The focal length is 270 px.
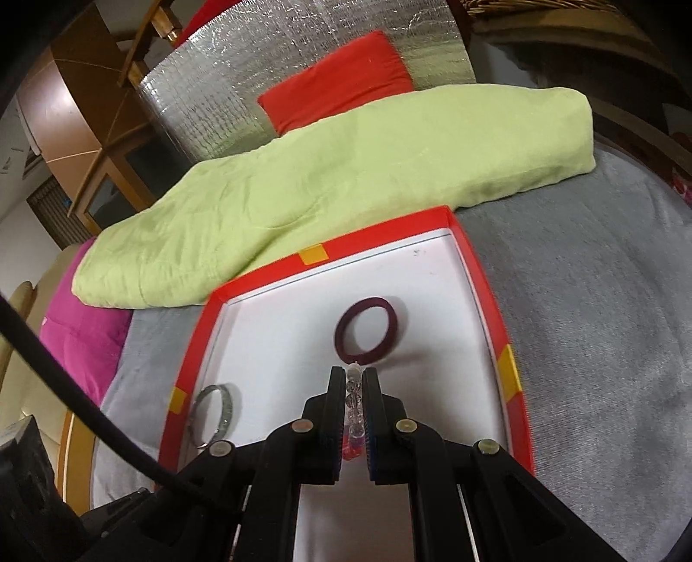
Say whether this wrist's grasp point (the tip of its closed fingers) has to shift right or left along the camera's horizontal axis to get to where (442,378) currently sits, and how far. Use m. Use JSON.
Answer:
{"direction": "right", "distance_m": 0.053}

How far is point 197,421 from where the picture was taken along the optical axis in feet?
0.667

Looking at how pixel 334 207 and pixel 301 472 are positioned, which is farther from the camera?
pixel 334 207

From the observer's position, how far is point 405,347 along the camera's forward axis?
0.554 feet

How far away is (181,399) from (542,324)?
0.308 m

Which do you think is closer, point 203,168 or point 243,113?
point 203,168

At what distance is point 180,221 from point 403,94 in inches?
14.58

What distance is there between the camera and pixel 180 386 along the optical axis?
0.212 m

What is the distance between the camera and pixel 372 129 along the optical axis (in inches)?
10.29

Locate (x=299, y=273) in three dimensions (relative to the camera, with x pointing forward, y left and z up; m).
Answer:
(0.257, 0.051, 0.032)

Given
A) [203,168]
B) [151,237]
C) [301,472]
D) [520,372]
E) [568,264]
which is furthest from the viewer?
[203,168]

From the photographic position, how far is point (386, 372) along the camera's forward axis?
16.4 centimetres

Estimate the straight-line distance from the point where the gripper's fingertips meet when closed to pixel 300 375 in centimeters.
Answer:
7.3

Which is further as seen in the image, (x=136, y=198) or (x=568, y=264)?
(x=136, y=198)

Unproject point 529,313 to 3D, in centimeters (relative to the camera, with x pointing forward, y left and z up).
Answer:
(15.1, -12.1, -0.5)

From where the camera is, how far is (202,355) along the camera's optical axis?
9.76 inches

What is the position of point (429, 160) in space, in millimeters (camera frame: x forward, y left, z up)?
(216, -74, 137)

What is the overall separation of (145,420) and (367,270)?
1.101 feet

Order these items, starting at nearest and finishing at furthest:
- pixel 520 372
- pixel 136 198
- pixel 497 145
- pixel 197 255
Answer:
pixel 520 372 < pixel 497 145 < pixel 197 255 < pixel 136 198

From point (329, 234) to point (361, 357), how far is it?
0.136 metres

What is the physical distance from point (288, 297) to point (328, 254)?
0.185 feet

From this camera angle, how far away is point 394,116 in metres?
0.249

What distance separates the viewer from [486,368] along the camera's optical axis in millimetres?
138

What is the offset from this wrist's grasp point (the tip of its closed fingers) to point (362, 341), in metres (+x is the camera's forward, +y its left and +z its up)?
(0.055, -0.007, 0.011)

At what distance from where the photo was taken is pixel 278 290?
263mm

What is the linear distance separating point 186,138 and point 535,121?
3.239 feet

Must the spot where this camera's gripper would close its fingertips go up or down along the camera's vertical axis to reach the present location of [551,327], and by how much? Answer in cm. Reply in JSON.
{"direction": "up", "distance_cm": 2.2}
